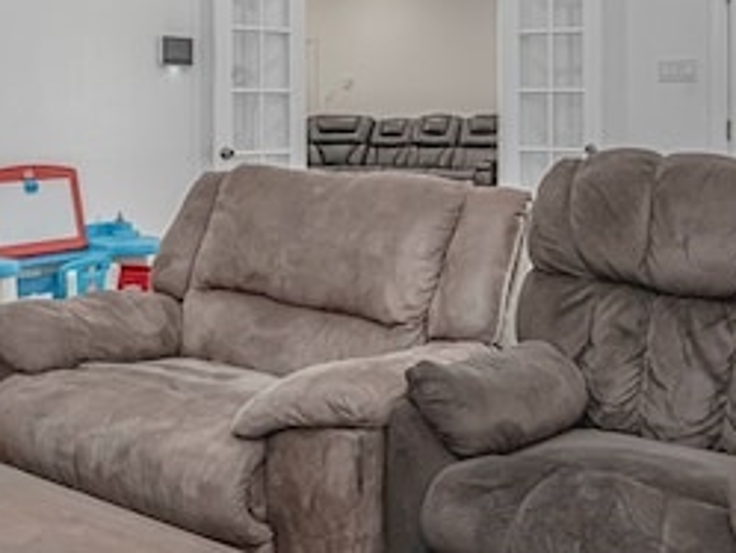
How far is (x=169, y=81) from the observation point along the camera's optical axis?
5.31 metres

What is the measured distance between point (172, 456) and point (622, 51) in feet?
14.4

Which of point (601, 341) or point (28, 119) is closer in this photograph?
point (601, 341)

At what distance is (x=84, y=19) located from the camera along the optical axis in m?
4.77

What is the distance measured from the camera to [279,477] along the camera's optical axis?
221cm

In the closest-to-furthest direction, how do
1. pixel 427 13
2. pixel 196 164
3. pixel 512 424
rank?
pixel 512 424 < pixel 196 164 < pixel 427 13

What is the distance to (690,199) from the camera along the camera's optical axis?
2343 mm

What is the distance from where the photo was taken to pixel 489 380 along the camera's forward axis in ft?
6.95

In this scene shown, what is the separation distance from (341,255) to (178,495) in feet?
2.69

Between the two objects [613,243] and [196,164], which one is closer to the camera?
[613,243]

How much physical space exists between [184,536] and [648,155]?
57.6 inches

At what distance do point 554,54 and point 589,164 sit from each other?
3.52 metres

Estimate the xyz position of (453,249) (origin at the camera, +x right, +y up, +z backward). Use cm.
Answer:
(22, 8, -268)

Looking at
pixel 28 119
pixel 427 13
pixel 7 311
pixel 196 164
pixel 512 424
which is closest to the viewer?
pixel 512 424

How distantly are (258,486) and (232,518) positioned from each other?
0.08 metres

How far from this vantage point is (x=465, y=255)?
105 inches

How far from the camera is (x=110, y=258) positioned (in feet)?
15.0

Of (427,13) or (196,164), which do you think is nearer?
(196,164)

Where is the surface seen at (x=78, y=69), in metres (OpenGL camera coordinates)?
(-1.39, 1.00, -4.78)

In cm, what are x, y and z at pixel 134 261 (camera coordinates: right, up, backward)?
(-105, 8, -461)

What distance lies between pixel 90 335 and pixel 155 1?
282cm

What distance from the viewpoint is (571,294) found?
2.47m

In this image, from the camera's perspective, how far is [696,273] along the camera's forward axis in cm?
231
